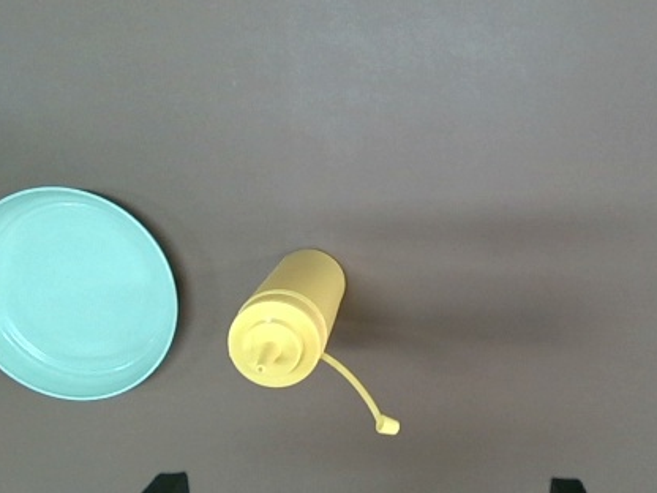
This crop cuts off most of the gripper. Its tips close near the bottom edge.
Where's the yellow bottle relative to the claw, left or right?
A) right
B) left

B)

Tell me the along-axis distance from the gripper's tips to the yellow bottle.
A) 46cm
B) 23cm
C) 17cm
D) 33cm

B)

